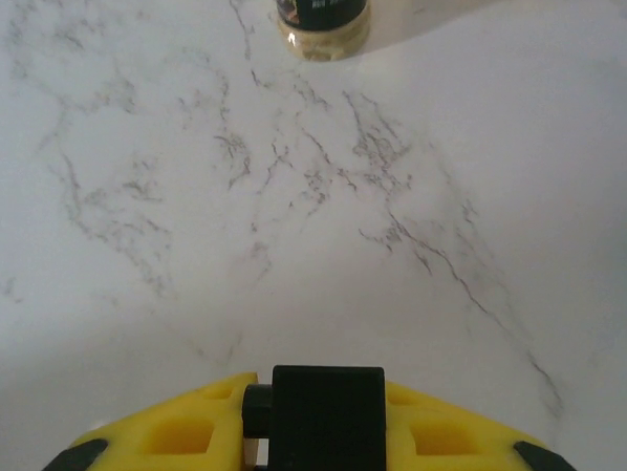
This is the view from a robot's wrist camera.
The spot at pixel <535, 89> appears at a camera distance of 156 millimetres.
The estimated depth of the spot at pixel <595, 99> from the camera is 151 millimetres.
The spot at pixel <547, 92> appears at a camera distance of 155 millimetres.
